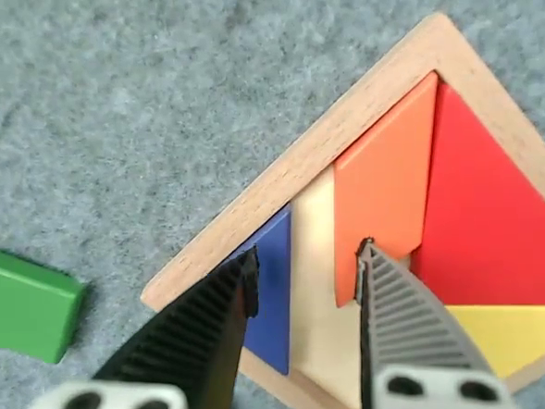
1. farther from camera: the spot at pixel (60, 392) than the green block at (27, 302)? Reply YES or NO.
NO
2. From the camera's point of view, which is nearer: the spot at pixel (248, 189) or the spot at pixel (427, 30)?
The spot at pixel (427, 30).
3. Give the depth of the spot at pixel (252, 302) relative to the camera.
Estimated at 12.0 centimeters.
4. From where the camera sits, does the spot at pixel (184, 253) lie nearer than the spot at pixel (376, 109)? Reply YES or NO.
NO
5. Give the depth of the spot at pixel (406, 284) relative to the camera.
Roughly 10.3 centimeters from the viewpoint.
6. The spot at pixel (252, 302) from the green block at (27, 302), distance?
Roughly 7.7 centimeters.
